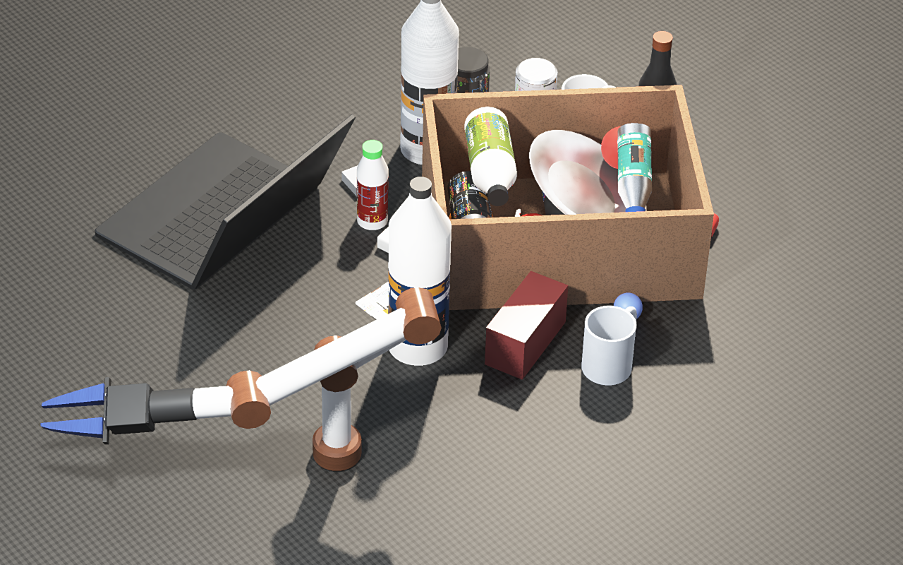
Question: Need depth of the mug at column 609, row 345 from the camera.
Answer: Close to 11.4 feet.

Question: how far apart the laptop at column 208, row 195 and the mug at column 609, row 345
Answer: Roughly 2.4 feet.

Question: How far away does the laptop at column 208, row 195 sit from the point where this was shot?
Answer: Maybe 12.5 feet.

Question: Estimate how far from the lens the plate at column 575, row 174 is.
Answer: It's roughly 12.2 feet from the lens.

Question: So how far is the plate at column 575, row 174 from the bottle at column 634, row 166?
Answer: ~0.4 feet

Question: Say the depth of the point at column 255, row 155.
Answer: Around 12.7 feet.

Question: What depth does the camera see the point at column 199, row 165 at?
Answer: It's about 12.6 feet away.

